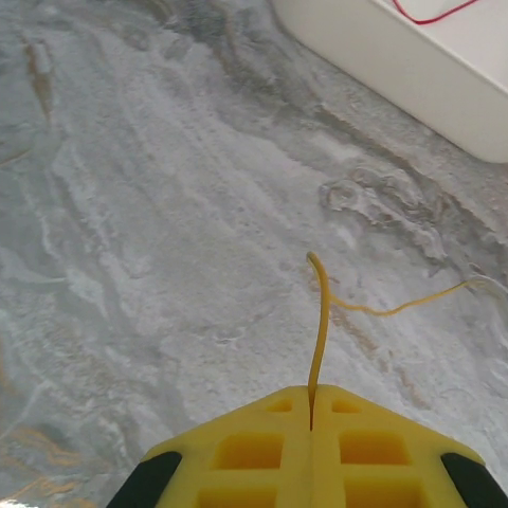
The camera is 25 cm above the work surface.
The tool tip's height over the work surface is 16 cm.
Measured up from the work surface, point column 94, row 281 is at 0 cm.
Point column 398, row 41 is 6 cm above the work surface.
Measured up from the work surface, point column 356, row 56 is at 3 cm.
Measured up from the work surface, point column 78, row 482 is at 0 cm.
